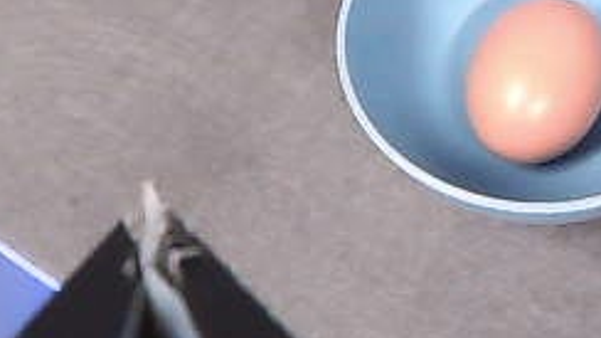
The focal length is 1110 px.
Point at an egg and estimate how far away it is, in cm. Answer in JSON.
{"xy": [540, 70], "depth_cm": 35.1}
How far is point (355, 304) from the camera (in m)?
0.375
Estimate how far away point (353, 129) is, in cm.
40.5
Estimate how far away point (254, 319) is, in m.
0.103
